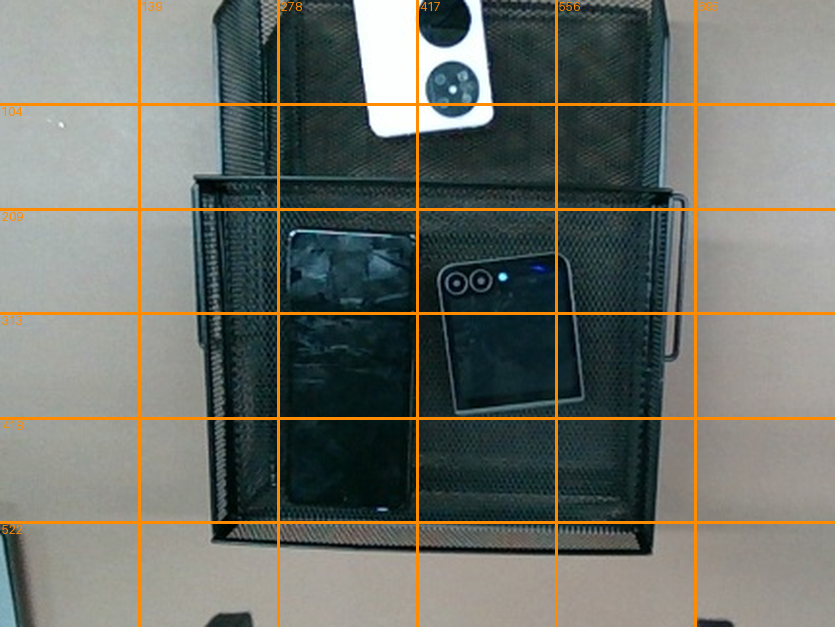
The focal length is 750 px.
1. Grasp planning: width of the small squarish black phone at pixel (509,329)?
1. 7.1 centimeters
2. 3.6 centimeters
1
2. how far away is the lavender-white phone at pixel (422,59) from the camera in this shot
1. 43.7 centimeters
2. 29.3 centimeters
1
